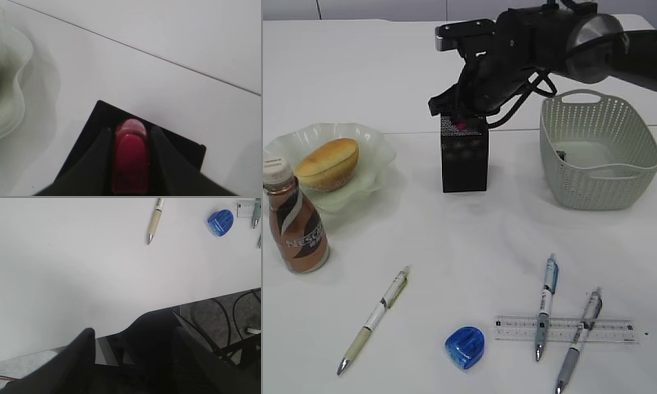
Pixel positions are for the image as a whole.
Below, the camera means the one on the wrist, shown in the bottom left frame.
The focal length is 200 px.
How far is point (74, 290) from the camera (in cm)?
30.3
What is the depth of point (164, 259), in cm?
33.7
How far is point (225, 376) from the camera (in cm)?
7.1
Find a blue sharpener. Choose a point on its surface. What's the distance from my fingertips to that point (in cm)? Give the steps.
Where the fingertips would meet: pixel (134, 342), depth ≈ 12.0 cm
Blue sharpener: pixel (220, 222), depth ≈ 34.0 cm
Ahead = object depth − fingertip depth = 34.0 − 12.0 = 22.0 cm
Right of the fingertips ≈ 14.9 cm
Down from the fingertips ≈ -14.4 cm
Total distance = √(ahead² + right² + down²) = √(22.0² + 14.9² + (-14.4)²) = 30.2 cm
